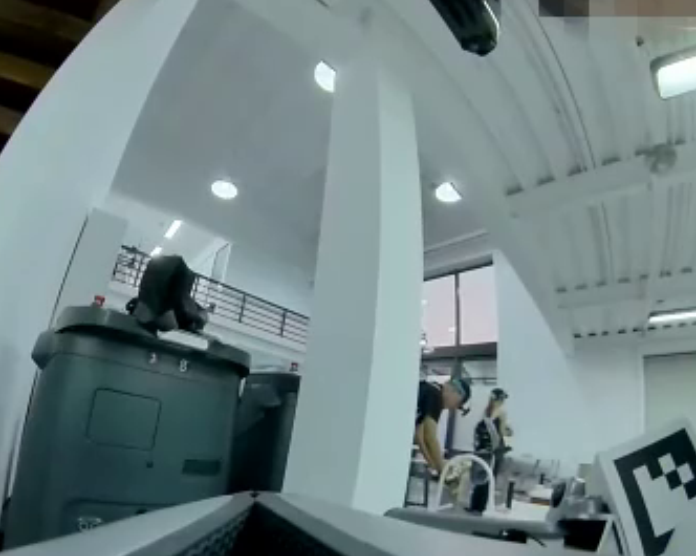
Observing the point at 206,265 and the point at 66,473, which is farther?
the point at 206,265

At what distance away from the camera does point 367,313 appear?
2.546 feet

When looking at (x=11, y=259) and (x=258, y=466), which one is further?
(x=258, y=466)

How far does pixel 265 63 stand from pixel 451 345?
6.01 m

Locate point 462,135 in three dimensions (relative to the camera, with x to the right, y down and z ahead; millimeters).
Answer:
(699, -851, 1934)

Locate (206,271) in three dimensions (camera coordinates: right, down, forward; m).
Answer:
(-3.233, -0.233, 6.911)

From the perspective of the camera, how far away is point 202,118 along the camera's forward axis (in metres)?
4.91

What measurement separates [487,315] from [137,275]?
7.04 metres

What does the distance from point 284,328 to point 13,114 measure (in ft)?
22.57

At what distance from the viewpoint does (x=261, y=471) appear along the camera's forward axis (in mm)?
975

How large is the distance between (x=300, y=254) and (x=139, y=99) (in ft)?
20.31

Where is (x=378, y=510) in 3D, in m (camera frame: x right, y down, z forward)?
(0.101, 0.525, 0.627)

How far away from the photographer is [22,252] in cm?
50.3

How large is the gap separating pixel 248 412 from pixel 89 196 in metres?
1.56

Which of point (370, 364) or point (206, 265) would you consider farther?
point (206, 265)

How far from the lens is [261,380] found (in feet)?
3.71

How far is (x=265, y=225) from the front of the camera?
7266mm

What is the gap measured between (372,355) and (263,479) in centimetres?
68.4

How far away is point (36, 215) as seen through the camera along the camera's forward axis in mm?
537

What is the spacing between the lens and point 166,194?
6030 millimetres

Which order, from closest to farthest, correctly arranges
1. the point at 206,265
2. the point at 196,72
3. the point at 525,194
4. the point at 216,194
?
the point at 525,194, the point at 196,72, the point at 216,194, the point at 206,265

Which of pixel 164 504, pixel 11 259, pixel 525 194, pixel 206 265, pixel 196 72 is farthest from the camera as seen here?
pixel 206 265

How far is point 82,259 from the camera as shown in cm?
147.8
